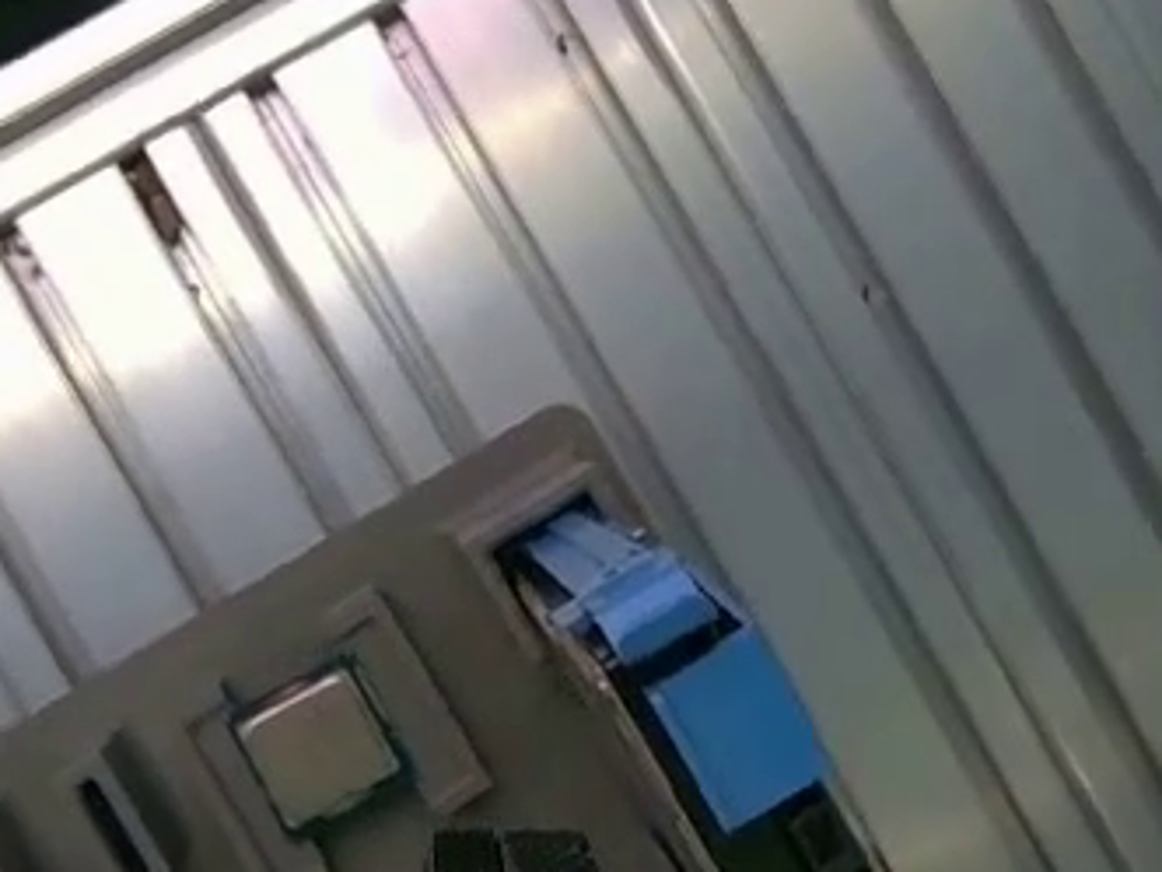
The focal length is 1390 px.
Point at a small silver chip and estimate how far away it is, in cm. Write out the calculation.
Position in the image: (316, 740)
Opposite edges: (260, 781), (376, 717)
Span in pixels = sqrt((376 - 260)**2 + (781 - 717)**2) = 132 px
True span ~ 3.4 cm
Distance from the camera = focal length * true span / span in pixels = 1390 * 3.4 / 132 = 35.8 cm
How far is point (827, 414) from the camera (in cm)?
38.2
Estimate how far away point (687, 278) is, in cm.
38.2
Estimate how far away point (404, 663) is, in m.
0.355
